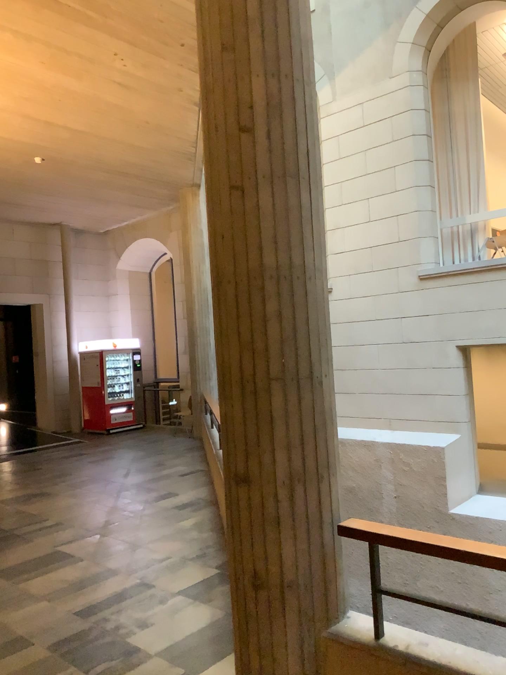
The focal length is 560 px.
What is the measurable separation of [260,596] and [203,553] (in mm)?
2313

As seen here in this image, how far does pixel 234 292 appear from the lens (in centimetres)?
242

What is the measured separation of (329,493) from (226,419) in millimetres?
558

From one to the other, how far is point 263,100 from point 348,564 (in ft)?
6.80

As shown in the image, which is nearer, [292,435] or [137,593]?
[292,435]

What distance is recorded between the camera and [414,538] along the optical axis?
2.15m

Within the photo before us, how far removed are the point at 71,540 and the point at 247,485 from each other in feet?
10.7

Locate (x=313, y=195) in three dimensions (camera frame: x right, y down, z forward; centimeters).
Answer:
(27, -59, 246)

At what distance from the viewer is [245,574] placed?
2.40m

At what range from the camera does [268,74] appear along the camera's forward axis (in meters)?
2.40

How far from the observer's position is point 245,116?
2.40 meters

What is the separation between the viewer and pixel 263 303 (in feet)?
7.76

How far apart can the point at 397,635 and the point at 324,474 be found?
2.23 feet

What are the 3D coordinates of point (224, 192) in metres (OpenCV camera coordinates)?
(-0.12, -0.60, 2.44)

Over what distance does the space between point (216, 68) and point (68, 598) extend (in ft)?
11.4

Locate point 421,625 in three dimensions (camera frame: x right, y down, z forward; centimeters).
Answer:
(70, 122, 233)

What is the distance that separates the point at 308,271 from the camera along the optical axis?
241cm

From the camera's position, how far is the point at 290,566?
2334 millimetres

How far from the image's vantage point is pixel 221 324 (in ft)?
8.03
